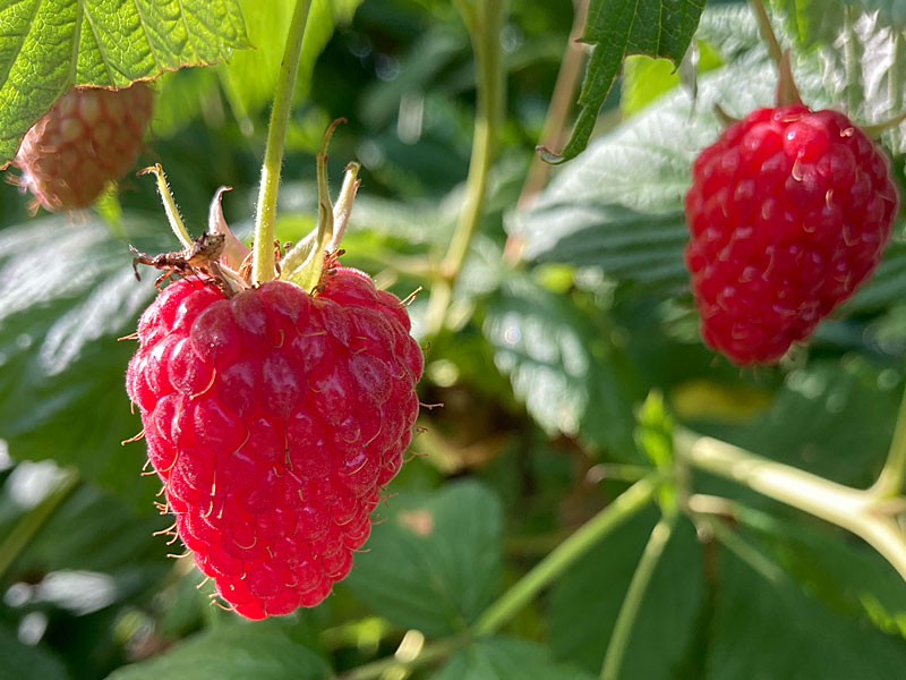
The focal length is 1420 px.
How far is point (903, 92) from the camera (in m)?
0.112
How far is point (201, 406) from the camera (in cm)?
9.7
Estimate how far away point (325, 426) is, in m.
0.098
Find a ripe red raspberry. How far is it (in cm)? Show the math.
Pixel: (275, 427)
Edge pixels: (265, 614), (282, 281)
Span in the image = √((282 − 265)² + (614 − 281)²) = 333 px
Physical span ≈ 2.3 cm
Depth = focal length × physical span ÷ span in the image = 1420 × 2.3 ÷ 333 = 9.8 cm
